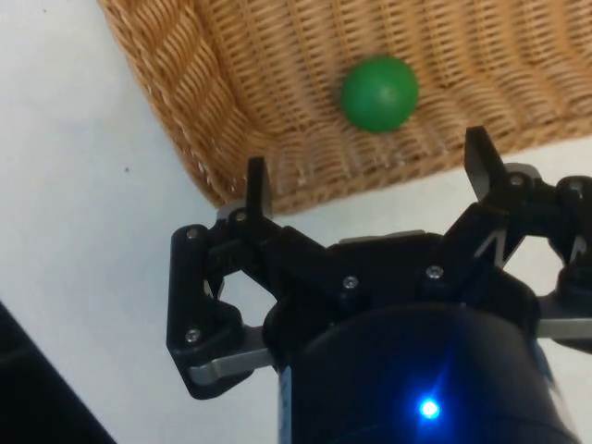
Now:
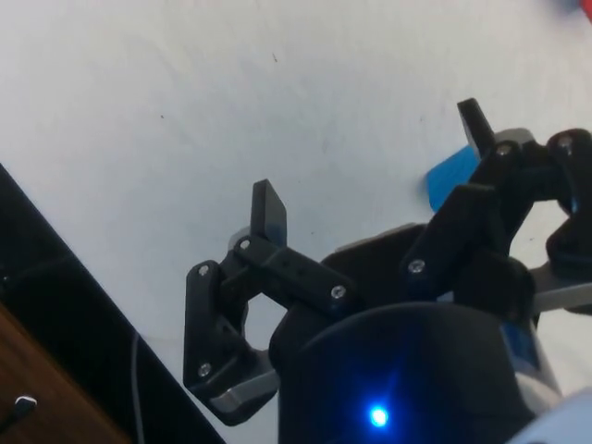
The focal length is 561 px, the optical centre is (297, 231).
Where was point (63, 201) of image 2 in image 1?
[110, 397]
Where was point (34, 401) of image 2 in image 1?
out of view
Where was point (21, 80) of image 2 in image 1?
[94, 308]
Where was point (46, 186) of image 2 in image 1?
[96, 385]
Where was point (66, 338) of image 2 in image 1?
out of view
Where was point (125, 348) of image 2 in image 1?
out of view
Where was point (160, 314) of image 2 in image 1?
out of view
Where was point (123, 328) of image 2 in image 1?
out of view
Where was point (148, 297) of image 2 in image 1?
out of view
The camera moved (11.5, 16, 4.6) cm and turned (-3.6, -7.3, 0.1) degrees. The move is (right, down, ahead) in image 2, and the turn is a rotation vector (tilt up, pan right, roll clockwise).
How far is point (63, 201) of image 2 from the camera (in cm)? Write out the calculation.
Match in image 1: (110, 397)
Lens distortion: small
Without the rotation = (110, 397) rotated by (3.6, 7.3, -0.1) degrees = (189, 355)
Parallax in y = 355 - 201 = 154 px
Pixels from centre = 355 - 231 = 124 px
Depth = (focal length * move down - pixels from centre * move ahead) / parallax = (561 * 16 - 124 * 4.6) / 154 = (8976 - 570.4) / 154 = 8405.6 / 154 = 54.6 cm
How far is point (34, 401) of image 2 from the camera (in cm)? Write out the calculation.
Match in image 1: out of view, so can't triangulate
Depth by eye ≈ 87.1 cm
